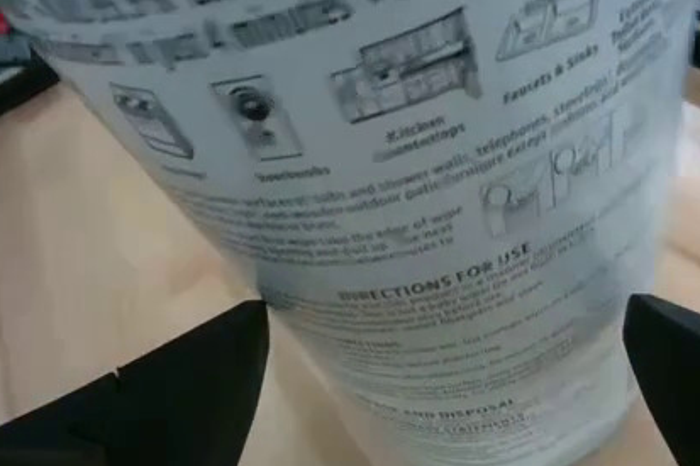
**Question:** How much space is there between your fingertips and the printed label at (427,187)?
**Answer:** Approx. 47 millimeters.

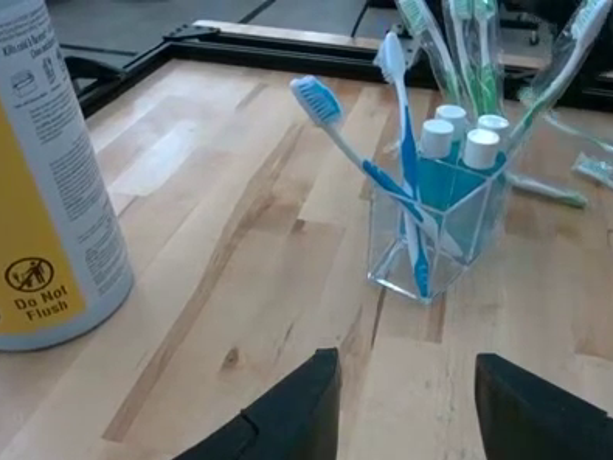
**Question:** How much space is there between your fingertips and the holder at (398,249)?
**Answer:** Approx. 269 millimeters.

